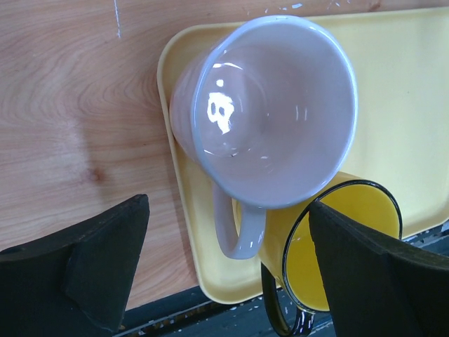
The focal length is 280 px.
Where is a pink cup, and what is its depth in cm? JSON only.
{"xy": [264, 104], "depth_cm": 21.0}
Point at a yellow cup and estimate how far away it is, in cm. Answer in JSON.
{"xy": [302, 286], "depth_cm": 18.0}
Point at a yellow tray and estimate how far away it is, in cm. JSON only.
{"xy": [396, 49], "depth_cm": 24.5}
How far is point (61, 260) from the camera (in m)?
0.073
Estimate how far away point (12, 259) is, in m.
0.060
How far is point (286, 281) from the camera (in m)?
0.158
